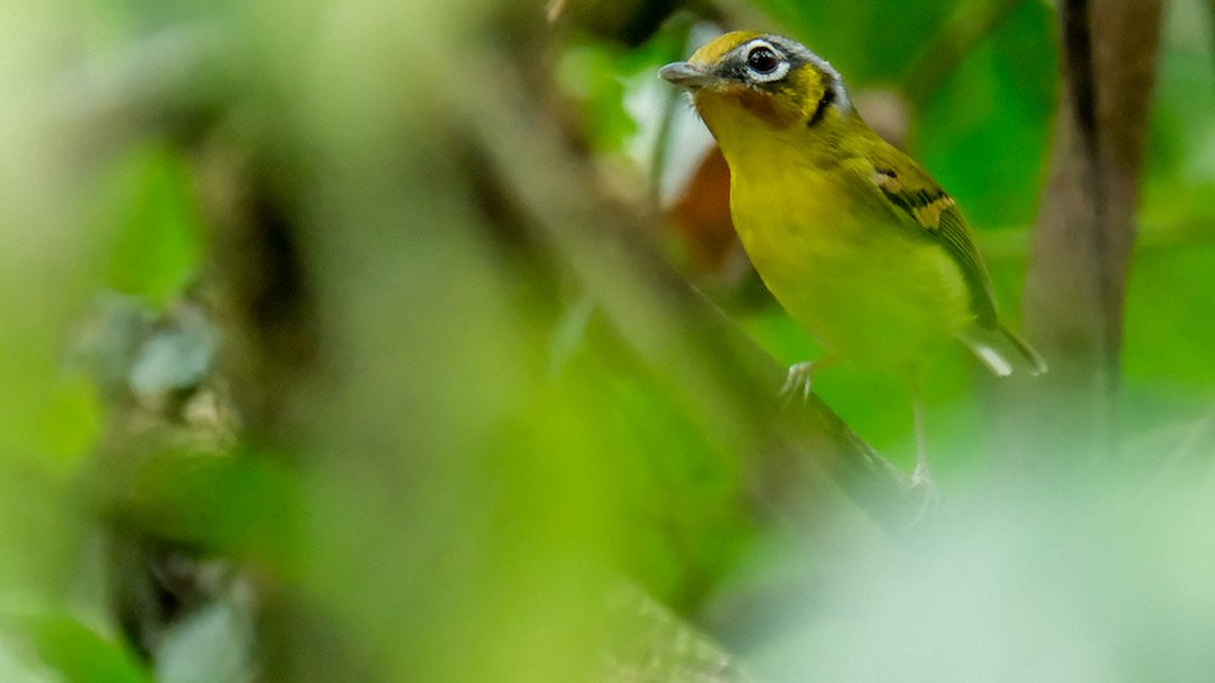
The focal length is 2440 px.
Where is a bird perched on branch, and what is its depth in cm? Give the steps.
Position in the image: (842, 215)
Edges: (709, 45), (999, 374)
Apparent size = √((999 − 709)² + (374 − 45)²) = 439 px
Physical size ≈ 8.9 cm
Distance = focal length × physical size ÷ apparent size = 2440 × 8.9 ÷ 439 = 49.5 cm
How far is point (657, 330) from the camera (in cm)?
26.2
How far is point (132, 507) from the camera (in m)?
0.373
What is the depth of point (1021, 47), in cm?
65.2
